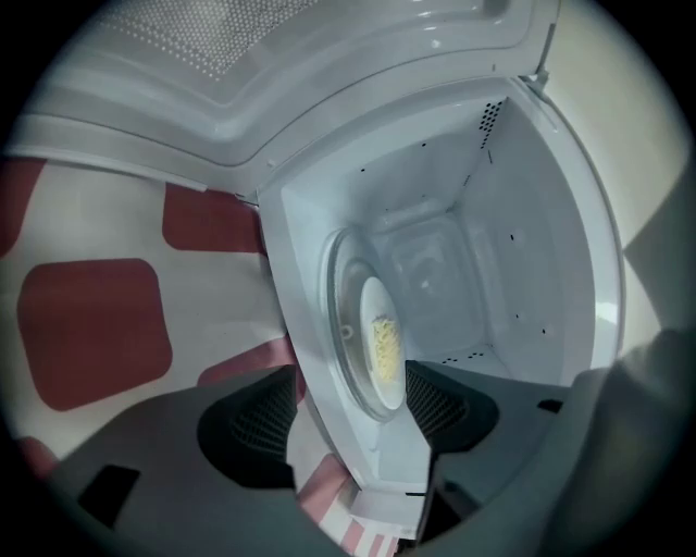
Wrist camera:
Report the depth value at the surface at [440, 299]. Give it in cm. approx. 30.3 cm
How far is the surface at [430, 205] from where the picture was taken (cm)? approx. 25.4 cm
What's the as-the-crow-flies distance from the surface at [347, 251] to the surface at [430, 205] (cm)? approx. 18.8 cm
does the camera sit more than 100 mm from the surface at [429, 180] yes
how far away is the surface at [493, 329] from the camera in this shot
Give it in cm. approx. 23.8 cm
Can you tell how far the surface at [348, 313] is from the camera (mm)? approx. 142 mm
